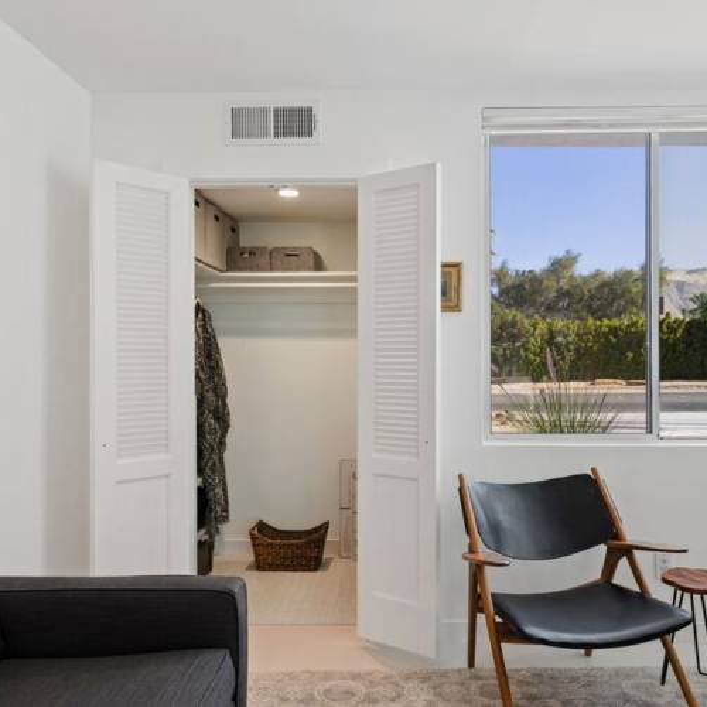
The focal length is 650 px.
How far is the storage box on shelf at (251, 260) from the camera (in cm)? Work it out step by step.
Edges: (226, 259), (270, 259)
True span ≈ 29.4 cm
Span in the image = 270 - 226 = 44 px
Distance from the camera = focal length * true span / span in the image = 650 * 29.4 / 44 = 434.3 cm
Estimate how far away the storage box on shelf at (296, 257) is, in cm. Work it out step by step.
Edges: (269, 259), (322, 259)
True span ≈ 35.1 cm
Span in the image = 322 - 269 = 53 px
Distance from the camera = focal length * true span / span in the image = 650 * 35.1 / 53 = 430.5 cm
